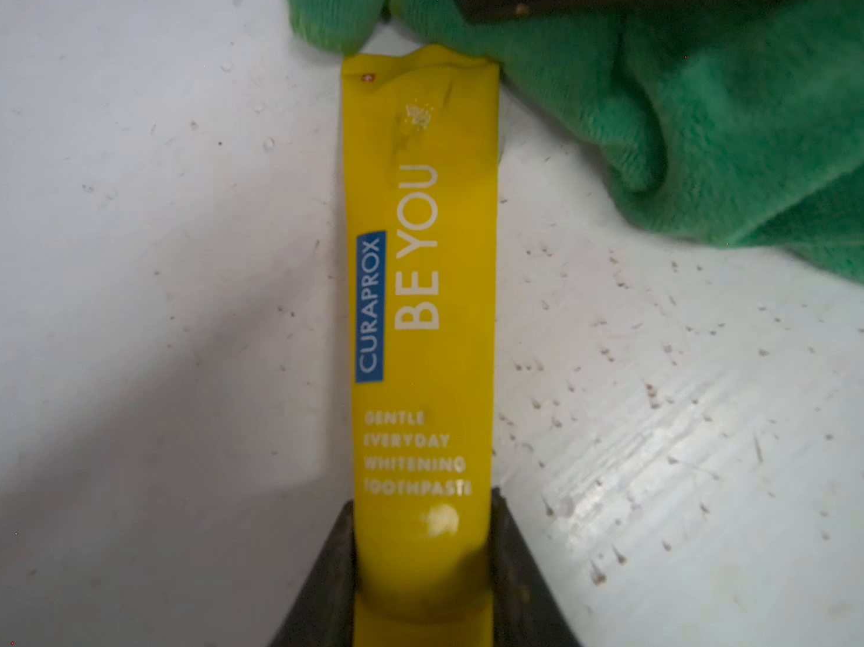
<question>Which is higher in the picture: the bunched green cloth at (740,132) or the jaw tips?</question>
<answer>the bunched green cloth at (740,132)</answer>
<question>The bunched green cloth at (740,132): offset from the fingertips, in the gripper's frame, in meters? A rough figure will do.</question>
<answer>0.06 m right, 0.08 m up, 0.02 m forward</answer>
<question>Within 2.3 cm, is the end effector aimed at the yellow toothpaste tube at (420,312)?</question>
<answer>nope</answer>
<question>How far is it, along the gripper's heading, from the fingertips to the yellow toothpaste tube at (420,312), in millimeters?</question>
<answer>about 15 mm</answer>
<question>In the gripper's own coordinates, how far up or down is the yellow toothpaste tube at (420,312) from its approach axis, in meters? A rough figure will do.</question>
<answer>0.04 m up</answer>
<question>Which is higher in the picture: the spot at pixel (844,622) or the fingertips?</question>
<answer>the fingertips</answer>
